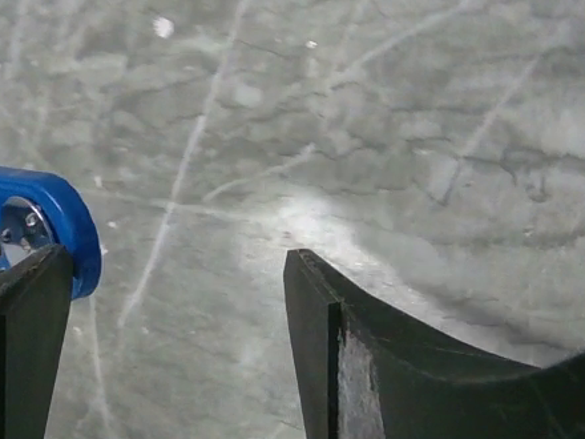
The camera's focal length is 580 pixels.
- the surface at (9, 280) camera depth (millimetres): 110
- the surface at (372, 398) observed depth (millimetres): 78
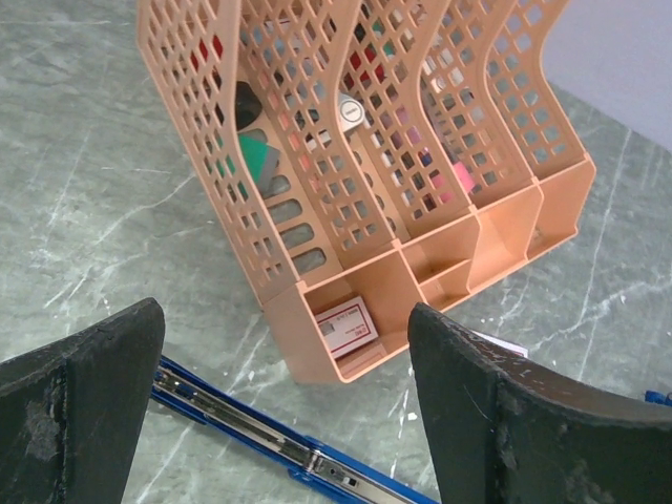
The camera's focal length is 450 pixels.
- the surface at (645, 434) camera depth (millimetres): 49
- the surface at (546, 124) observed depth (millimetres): 456
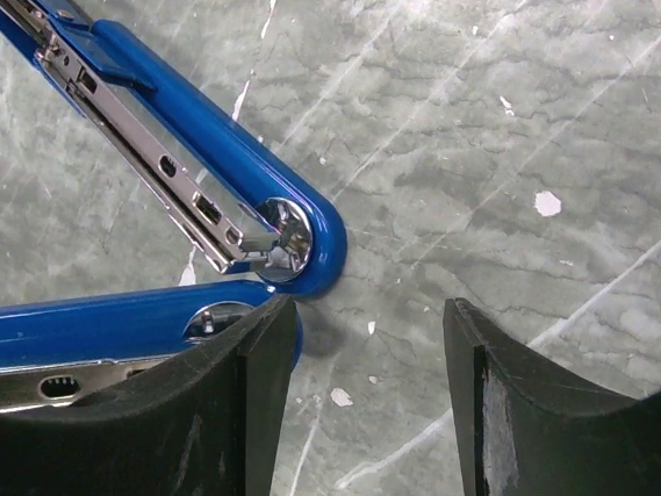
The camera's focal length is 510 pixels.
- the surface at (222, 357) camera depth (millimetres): 100
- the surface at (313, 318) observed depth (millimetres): 180
